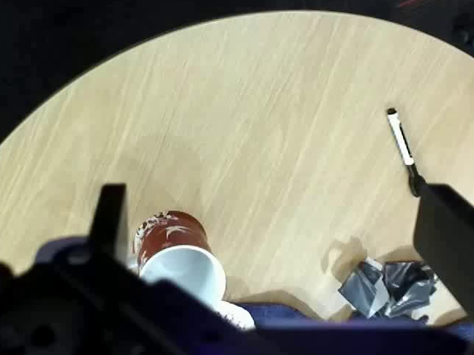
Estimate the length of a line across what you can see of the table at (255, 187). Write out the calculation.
Actual size ≈ 35.5 cm
Edges: (254, 299), (257, 13)
Size in the image = √((257 - 254)² + (299 - 13)²) = 286 px
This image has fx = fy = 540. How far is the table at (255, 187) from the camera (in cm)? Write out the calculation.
Depth = focal length · actual size / size in the image = 540 · 35.5 / 286 = 67.0 cm
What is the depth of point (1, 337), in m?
0.100
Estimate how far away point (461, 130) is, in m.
0.659
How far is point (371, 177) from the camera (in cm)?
65.9
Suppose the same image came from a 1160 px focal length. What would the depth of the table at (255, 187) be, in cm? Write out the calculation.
Depth = focal length · actual size / size in the image = 1160 · 35.5 / 286 = 144.0 cm
